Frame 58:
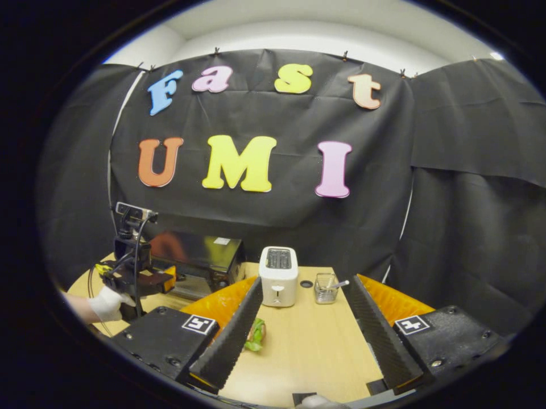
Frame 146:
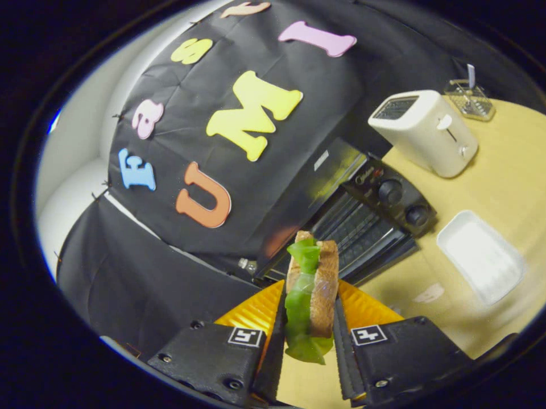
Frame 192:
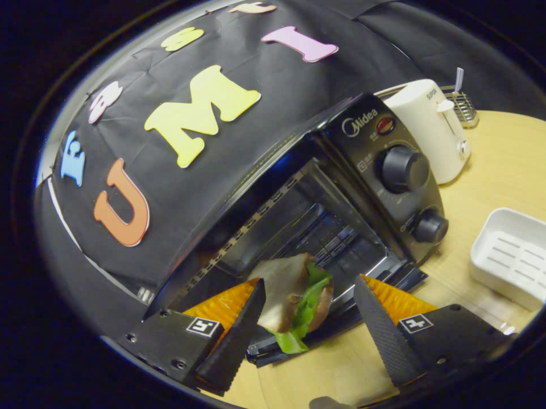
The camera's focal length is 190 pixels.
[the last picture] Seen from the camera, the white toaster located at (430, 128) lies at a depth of 5.5 inches.
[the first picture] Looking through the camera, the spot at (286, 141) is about 32.2 inches away.
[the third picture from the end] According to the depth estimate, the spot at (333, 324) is 16.5 inches from the camera.
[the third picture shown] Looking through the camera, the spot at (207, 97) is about 18.4 inches away.
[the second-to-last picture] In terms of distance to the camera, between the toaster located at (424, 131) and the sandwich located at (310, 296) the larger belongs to the toaster.
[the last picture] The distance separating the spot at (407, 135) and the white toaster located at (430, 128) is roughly 4.5 inches.
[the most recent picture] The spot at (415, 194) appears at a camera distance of 4.3 inches.
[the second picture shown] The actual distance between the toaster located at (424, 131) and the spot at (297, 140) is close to 18.8 inches.
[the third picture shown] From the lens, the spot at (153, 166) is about 20.2 inches away.
